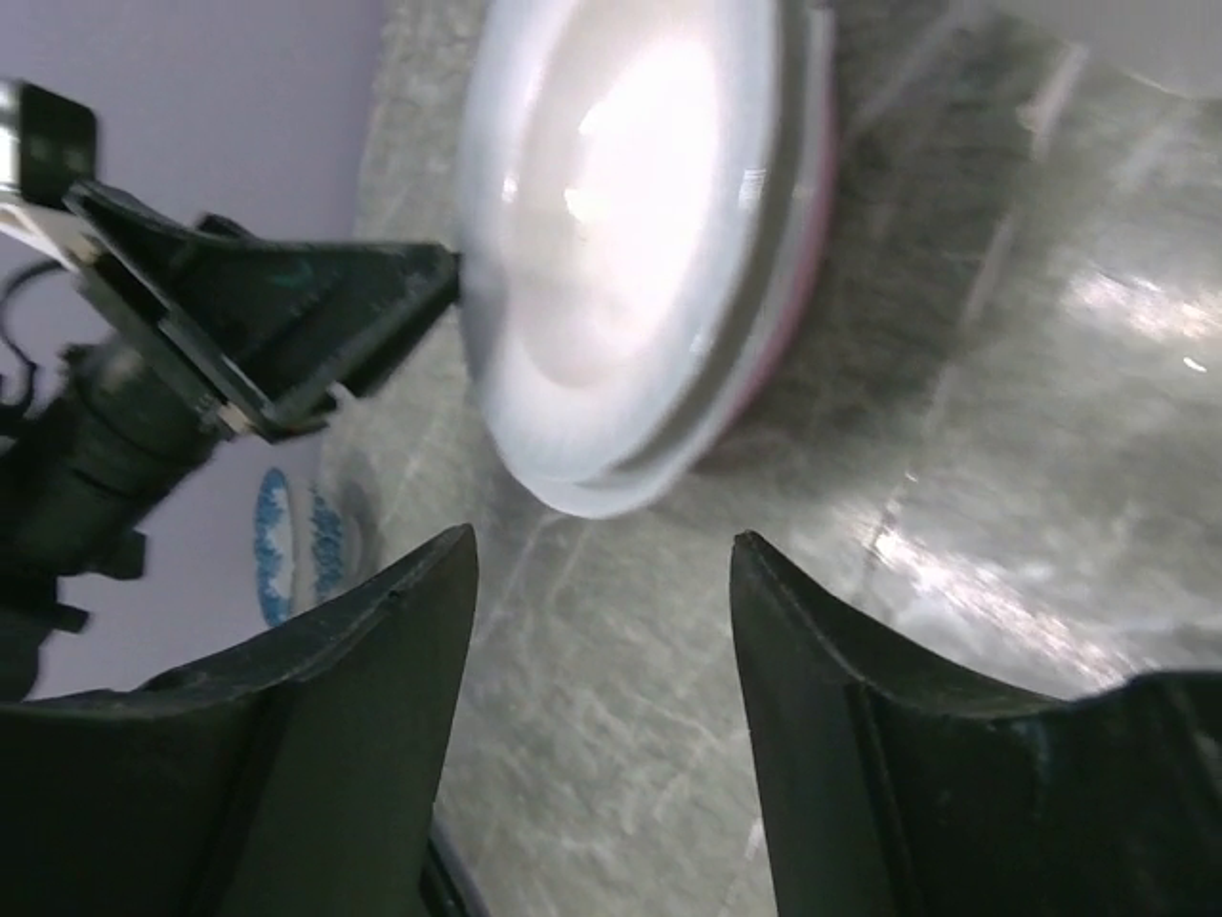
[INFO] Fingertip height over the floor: 10.3 centimeters
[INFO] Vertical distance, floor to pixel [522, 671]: 0.0 centimeters
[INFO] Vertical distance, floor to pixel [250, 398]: 13.5 centimeters
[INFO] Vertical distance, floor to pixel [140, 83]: 14.0 centimeters
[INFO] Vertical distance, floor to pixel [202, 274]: 14.8 centimeters
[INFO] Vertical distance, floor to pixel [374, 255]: 9.8 centimeters
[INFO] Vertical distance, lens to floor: 19.1 centimeters
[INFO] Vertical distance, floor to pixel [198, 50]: 10.8 centimeters
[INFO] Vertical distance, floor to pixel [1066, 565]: 0.0 centimeters
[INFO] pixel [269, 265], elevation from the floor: 12.9 centimeters
